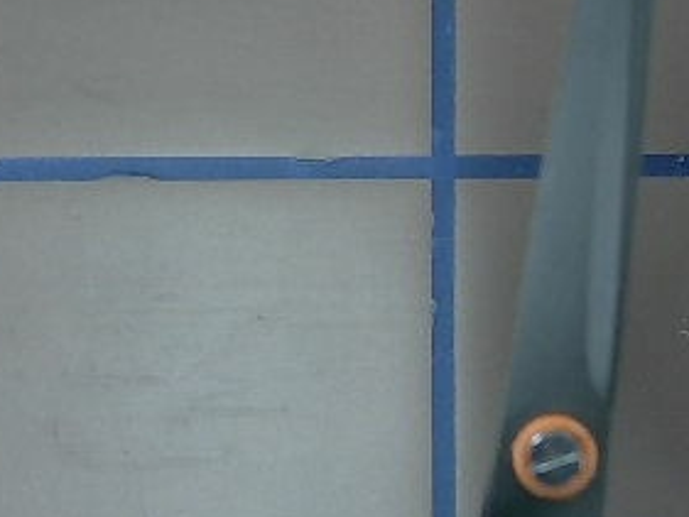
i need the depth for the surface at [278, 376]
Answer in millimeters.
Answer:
499 millimetres.
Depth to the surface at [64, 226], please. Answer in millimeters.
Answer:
497 millimetres.
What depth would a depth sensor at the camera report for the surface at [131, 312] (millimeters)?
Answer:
501 millimetres.
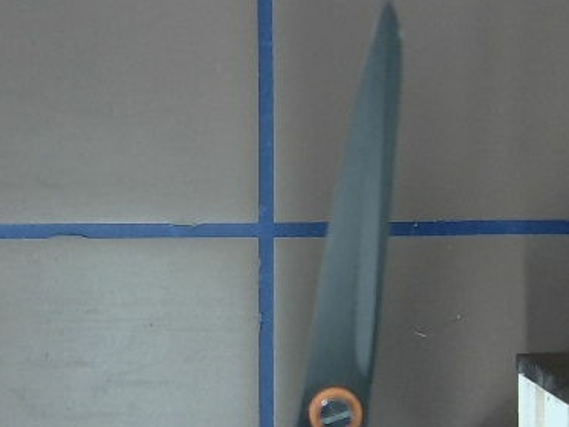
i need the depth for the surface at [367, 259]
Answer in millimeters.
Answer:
141 millimetres.
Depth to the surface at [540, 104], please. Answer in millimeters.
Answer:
474 millimetres.
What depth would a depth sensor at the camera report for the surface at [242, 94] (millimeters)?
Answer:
472 millimetres.
